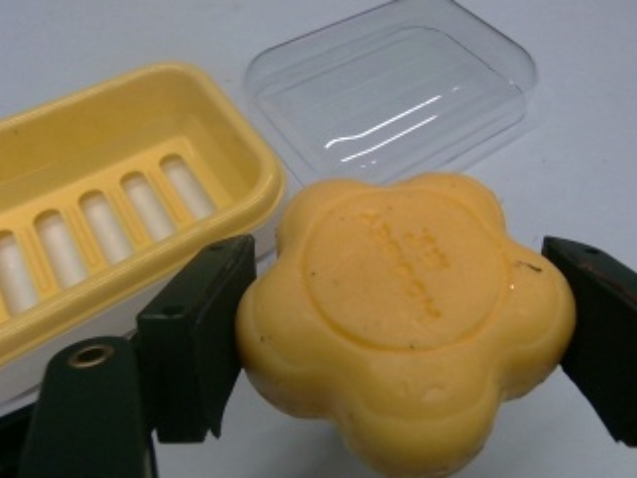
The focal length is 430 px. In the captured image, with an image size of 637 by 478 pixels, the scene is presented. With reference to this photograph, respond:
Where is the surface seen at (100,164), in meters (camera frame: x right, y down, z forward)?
(-0.092, -0.032, 0.191)

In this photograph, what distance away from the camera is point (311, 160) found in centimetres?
20.2

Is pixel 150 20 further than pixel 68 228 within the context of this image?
Yes

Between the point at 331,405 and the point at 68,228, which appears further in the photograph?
the point at 68,228

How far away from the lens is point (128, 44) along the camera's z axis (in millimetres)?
254

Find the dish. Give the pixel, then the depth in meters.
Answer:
[401, 80], 0.230 meters

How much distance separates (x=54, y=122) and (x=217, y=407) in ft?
0.498

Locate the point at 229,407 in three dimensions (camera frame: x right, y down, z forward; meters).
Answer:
(-0.029, 0.056, 0.146)

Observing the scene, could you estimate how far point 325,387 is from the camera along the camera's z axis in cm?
6.8

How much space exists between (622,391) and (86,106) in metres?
0.196

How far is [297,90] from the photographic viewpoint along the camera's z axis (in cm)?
22.8

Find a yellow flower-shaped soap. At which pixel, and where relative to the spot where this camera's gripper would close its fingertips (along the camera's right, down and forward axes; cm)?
[401, 299], offset (-0.6, 0.2, -4.5)

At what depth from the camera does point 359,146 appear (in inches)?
8.10

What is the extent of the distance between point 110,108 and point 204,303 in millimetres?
144

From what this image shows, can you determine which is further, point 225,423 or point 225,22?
point 225,22

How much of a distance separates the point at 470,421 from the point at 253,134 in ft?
0.427

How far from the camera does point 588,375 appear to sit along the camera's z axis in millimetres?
75

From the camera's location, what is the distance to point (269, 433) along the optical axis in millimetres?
141

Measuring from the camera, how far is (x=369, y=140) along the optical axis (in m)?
0.208
